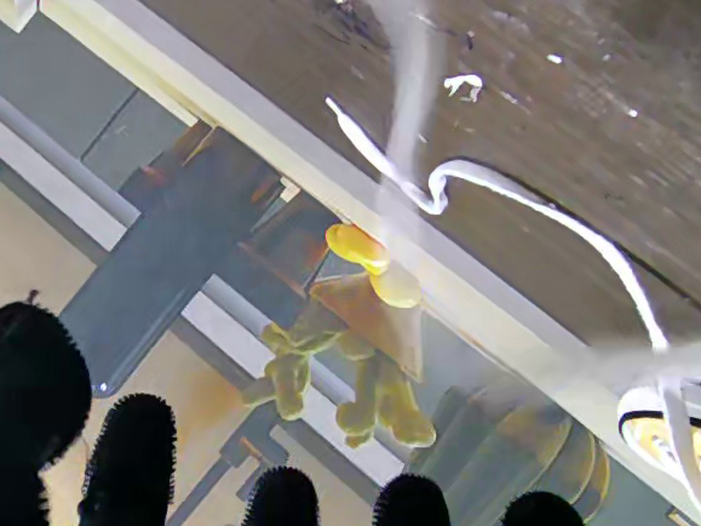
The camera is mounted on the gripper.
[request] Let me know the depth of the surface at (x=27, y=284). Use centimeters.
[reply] 50.2 centimetres
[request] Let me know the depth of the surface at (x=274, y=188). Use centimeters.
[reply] 50.9 centimetres
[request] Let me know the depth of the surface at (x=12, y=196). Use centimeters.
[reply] 51.9 centimetres
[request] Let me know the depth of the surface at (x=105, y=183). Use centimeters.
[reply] 52.1 centimetres
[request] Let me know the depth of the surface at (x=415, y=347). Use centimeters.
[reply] 48.5 centimetres
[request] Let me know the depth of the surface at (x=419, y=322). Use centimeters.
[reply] 48.9 centimetres
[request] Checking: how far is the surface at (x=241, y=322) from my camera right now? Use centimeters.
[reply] 49.1 centimetres
